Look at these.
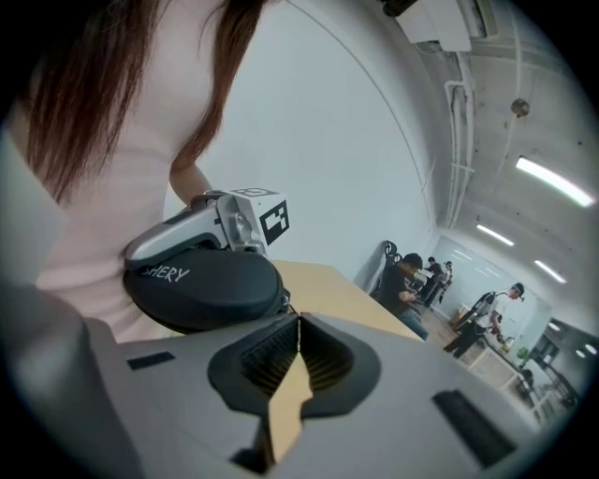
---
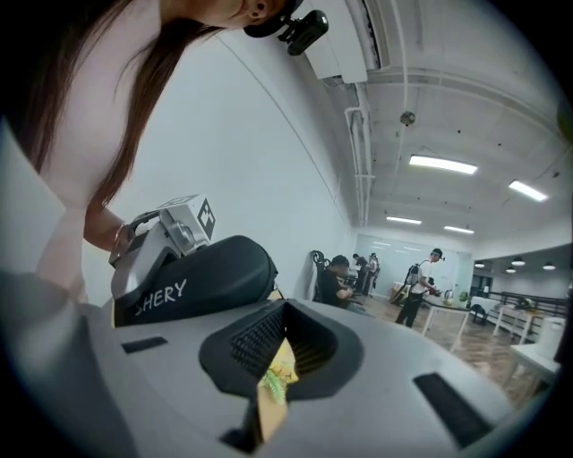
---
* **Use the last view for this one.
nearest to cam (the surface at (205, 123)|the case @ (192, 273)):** the case @ (192, 273)
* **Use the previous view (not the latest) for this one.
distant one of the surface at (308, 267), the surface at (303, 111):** the surface at (308, 267)
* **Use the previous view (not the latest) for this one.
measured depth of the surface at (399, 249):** 205.2 centimeters
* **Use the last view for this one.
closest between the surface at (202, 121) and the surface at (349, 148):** the surface at (202, 121)
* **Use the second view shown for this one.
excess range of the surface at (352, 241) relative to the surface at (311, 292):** 289.0 centimeters
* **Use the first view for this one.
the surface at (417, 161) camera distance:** 128.5 centimeters
